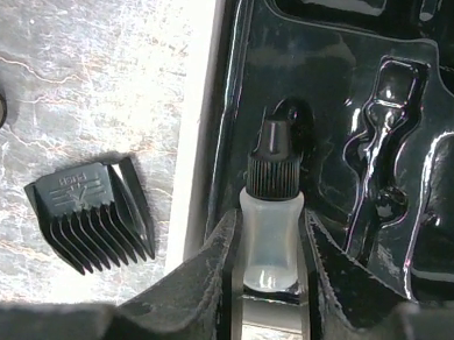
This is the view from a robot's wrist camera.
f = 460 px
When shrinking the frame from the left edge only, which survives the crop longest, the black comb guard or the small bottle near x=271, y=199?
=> the small bottle
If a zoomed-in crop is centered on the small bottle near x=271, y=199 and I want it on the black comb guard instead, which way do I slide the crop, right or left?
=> left
